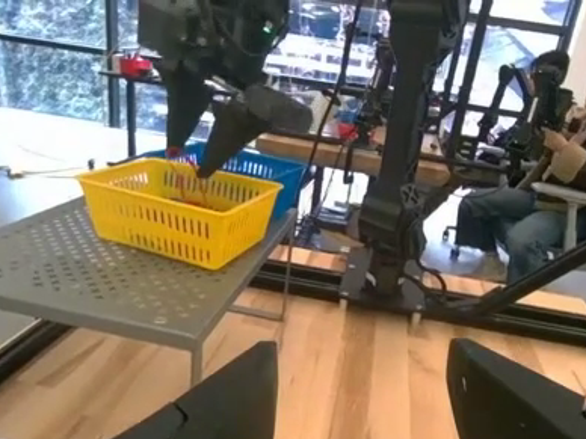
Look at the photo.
<question>gripper to the yellow bin @ <142, 219>: go left or go right?</question>
<answer>left</answer>
<question>If the hand keeps moving straight where it points, how far until the fingertips are level with the yellow bin @ <142, 219>?</question>
<answer>30.8 centimetres</answer>
